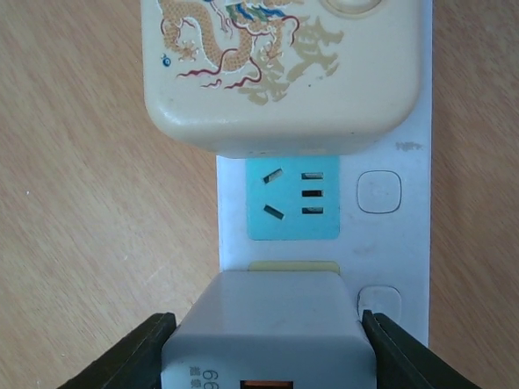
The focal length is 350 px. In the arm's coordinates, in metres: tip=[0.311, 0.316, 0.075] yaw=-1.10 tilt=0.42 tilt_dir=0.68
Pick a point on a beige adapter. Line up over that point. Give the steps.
Beige adapter: pixel (253, 78)
Where the gripper would land: (267, 330)
Error right in the image ≈ 0.000 m
Error up in the image ≈ 0.060 m
Image right, in the arm's axes = (cos(yaw), sin(yaw)) = (cos(-1.10), sin(-1.10)) = (0.454, -0.891)
Image up, in the arm's axes = (-sin(yaw), cos(yaw)) = (0.891, 0.454)
Move = error right · image right + error up · image up = 0.000 · (0.454, -0.891) + 0.060 · (0.891, 0.454) = (0.053, 0.027) m
Goal = tip + move = (0.311, 0.316) + (0.053, 0.027) = (0.364, 0.343) m
Distance to move = √(0.053² + 0.027²) = 0.059 m
Lined up already (within 0.02 m)? 0.059 ≥ 0.02, so no
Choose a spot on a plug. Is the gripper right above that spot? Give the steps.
Plug: pixel (270, 346)
Where the gripper would land: (267, 330)
Error right in the image ≈ 0.003 m
Error up in the image ≈ 0.004 m
Image right, in the arm's axes = (cos(yaw), sin(yaw)) = (cos(-1.10), sin(-1.10)) = (0.454, -0.891)
Image up, in the arm's axes = (-sin(yaw), cos(yaw)) = (0.891, 0.454)
Move = error right · image right + error up · image up = 0.003 · (0.454, -0.891) + 0.004 · (0.891, 0.454) = (0.005, -0.001) m
Goal = tip + move = (0.311, 0.316) + (0.005, -0.001) = (0.316, 0.315) m
Distance to move = √(0.005² + (-0.001)²) = 0.005 m
Lined up (within 0.02 m)? 0.005 < 0.02, so yes
